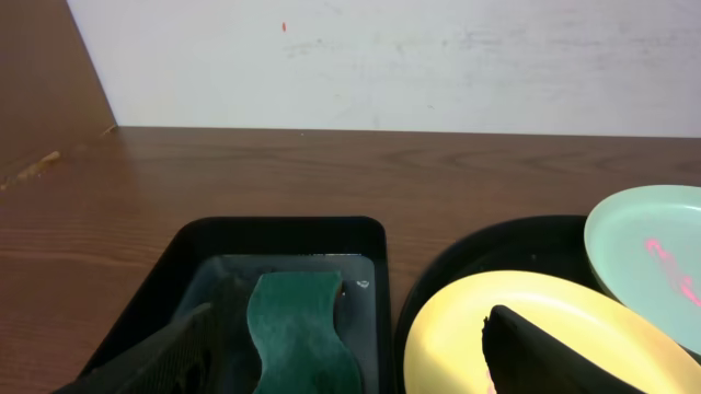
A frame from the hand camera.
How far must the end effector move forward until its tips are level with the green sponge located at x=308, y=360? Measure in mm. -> Approx. 84 millimetres.
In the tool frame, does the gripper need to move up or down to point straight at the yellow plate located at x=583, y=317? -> Down.
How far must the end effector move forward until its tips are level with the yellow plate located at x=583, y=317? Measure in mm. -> Approx. 126 millimetres.
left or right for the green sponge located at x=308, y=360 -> Left.
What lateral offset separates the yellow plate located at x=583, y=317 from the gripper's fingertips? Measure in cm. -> Right: 17.3 centimetres.
